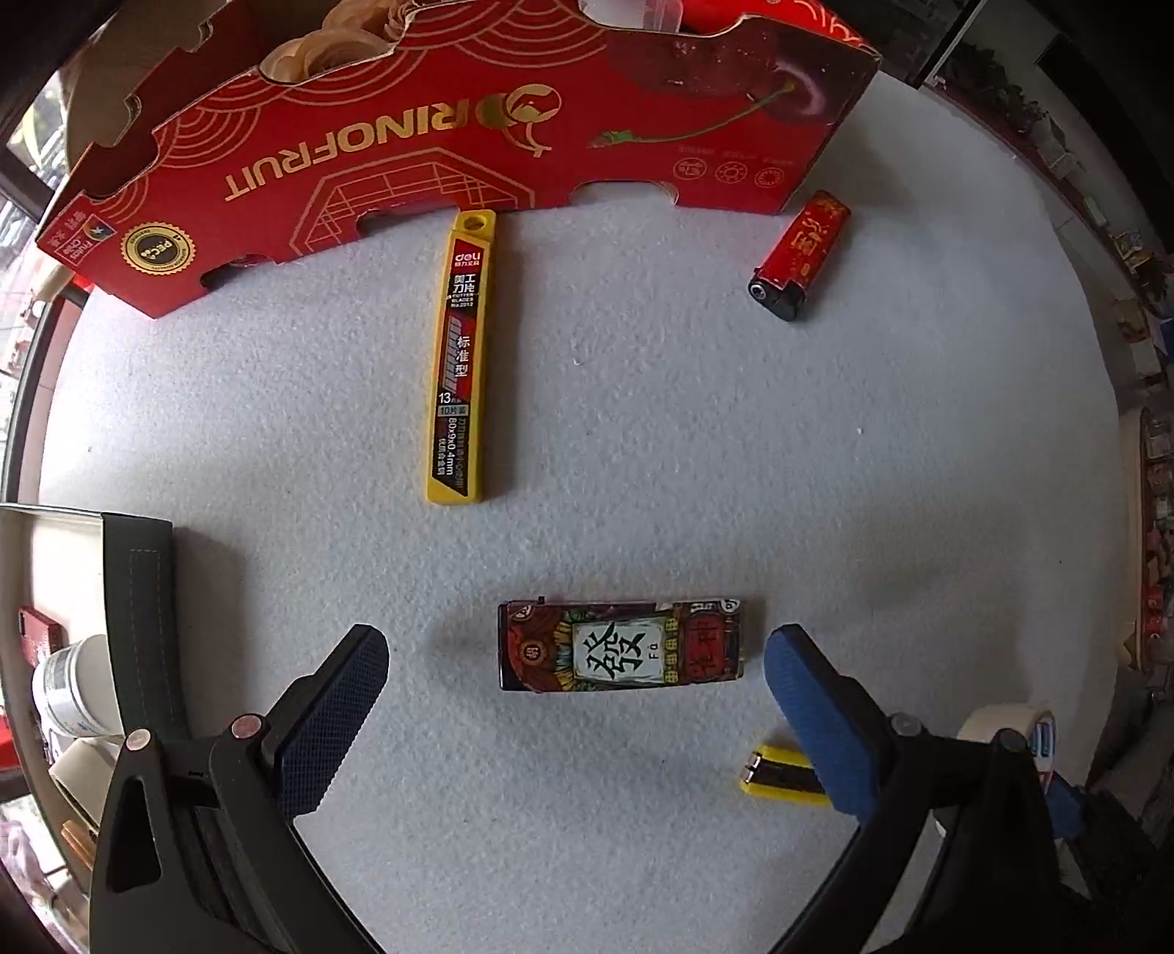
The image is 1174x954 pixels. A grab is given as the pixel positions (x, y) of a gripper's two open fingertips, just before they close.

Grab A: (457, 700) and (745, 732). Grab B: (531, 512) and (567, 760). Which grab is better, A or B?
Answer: B

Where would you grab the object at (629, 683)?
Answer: [[621, 720], [624, 559]]

